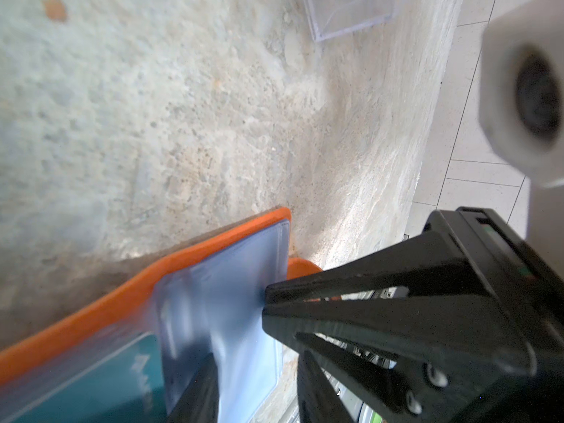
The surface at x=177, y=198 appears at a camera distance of 2.8 inches.
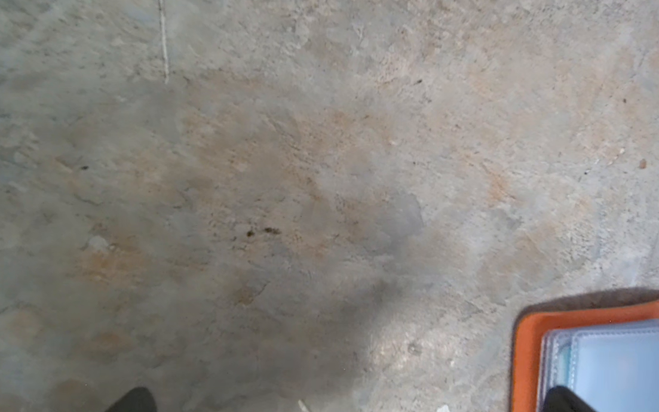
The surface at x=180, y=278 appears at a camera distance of 4.3 inches.
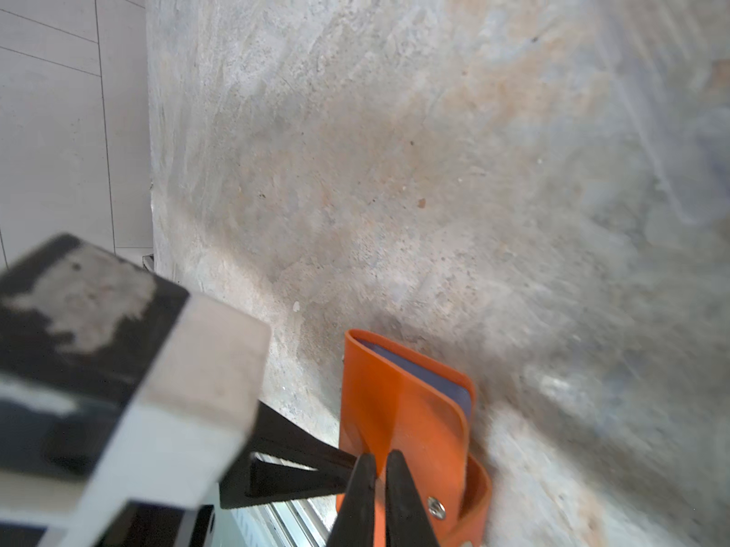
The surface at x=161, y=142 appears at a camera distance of 17.0 inches.
